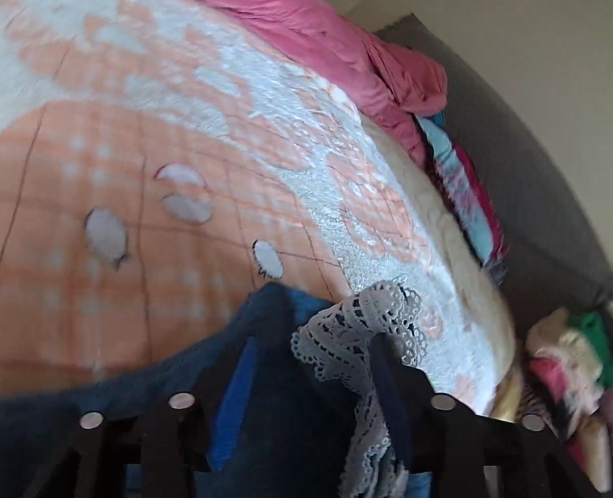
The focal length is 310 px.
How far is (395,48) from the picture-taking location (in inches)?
44.38

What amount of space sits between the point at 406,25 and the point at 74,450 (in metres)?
2.429

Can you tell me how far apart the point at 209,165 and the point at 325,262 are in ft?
0.415

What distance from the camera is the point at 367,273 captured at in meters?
0.317

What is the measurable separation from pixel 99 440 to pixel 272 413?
0.097 m

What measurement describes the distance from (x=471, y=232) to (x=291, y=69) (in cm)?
79.8

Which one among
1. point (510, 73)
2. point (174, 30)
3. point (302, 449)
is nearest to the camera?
point (302, 449)

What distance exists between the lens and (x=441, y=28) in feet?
5.610

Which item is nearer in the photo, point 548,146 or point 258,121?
point 258,121

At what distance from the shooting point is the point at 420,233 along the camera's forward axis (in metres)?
0.524

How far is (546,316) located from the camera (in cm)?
106.9

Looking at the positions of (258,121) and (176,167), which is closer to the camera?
(176,167)

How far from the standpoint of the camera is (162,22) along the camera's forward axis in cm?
29.7

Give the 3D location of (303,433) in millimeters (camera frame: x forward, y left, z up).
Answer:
(140, 2, -93)

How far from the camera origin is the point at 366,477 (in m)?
0.113

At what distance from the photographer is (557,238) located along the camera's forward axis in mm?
1102

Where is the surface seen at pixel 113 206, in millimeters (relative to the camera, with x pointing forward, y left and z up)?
(146, 104, 24)
